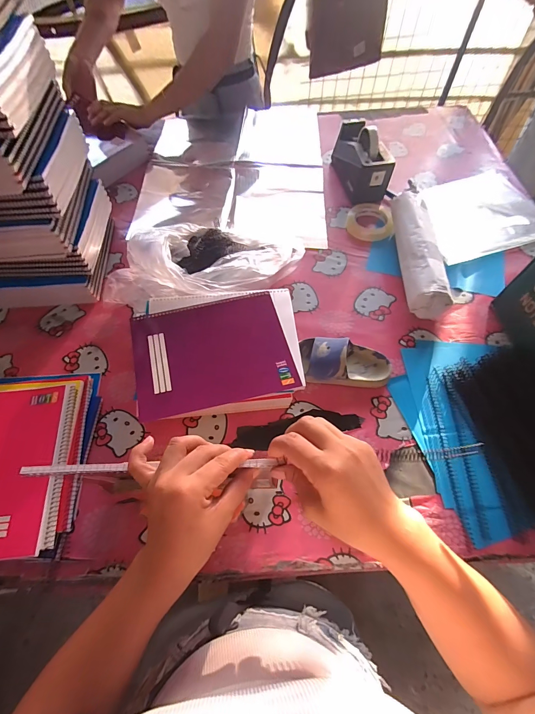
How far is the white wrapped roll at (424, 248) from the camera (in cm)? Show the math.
Edges: (402, 191), (435, 320)
Real size ≈ 27.3 cm
Size in the image = sqrt((435 - 402)^2 + (320 - 191)^2) = 133 px
Focal length ≈ 310 px
Depth = focal length * real size / size in the image = 310 * 27.3 / 133 = 63.6 cm
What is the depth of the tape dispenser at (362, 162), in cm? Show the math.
Edges: (342, 122), (381, 201)
Real size ≈ 21.6 cm
Size in the image = sqrt((381 - 342)^2 + (201 - 122)^2) = 88 px
Depth = focal length * real size / size in the image = 310 * 21.6 / 88 = 76.1 cm
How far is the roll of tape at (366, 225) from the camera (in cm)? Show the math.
Edges: (345, 224), (393, 224)
Real size ≈ 11.2 cm
Size in the image = 393 - 345 = 48 px
Depth = focal length * real size / size in the image = 310 * 11.2 / 48 = 72.3 cm
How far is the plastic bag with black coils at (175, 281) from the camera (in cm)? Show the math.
Edges: (104, 288), (304, 249)
Real size ≈ 40.5 cm
Size in the image = sqrt((304 - 104)^2 + (288 - 249)^2) = 204 px
Depth = focal length * real size / size in the image = 310 * 40.5 / 204 = 61.5 cm
